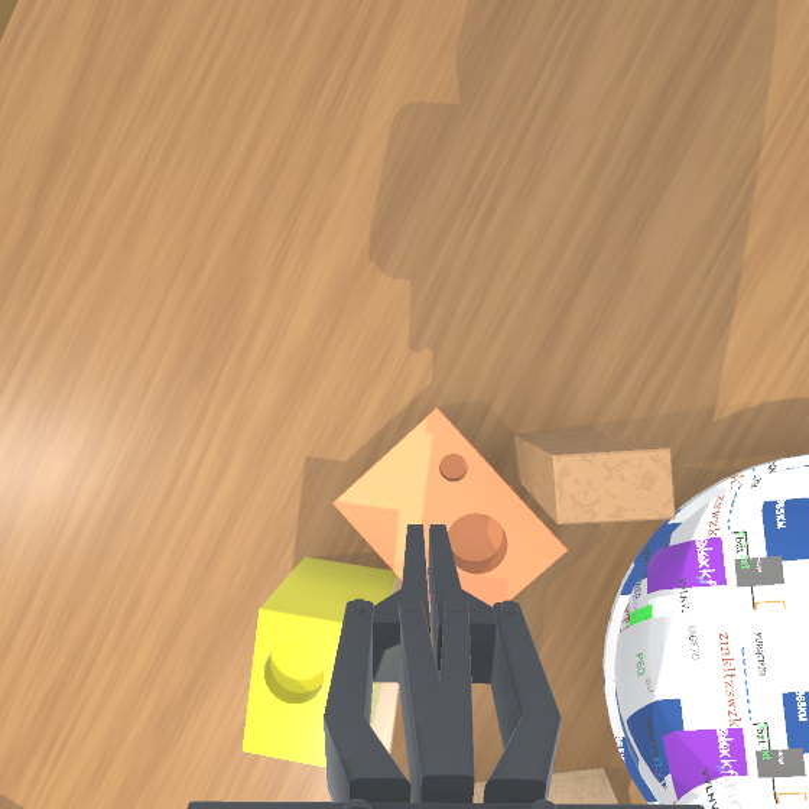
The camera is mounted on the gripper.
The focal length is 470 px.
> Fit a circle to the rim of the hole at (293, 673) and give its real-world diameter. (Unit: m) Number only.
0.026
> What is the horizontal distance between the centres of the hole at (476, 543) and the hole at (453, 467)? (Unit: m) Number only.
0.039
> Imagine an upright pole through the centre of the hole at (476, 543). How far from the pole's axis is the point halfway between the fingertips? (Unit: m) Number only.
0.028
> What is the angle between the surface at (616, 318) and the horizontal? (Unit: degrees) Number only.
0
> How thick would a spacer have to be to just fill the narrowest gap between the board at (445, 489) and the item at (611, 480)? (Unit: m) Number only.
0.005
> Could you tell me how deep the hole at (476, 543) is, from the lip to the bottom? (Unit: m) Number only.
0.018
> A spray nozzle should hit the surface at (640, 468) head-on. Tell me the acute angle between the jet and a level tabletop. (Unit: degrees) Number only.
90
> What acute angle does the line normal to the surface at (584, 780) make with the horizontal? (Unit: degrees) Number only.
0
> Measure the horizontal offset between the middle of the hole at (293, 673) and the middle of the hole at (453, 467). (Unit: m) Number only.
0.105
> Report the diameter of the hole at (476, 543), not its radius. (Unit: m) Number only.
0.031
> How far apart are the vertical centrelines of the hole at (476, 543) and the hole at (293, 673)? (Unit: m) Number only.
0.089
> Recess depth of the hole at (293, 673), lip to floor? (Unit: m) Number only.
0.008
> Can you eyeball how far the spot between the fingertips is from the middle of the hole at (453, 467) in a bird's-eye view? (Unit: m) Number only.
0.025
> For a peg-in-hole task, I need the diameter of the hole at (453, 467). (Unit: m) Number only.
0.014
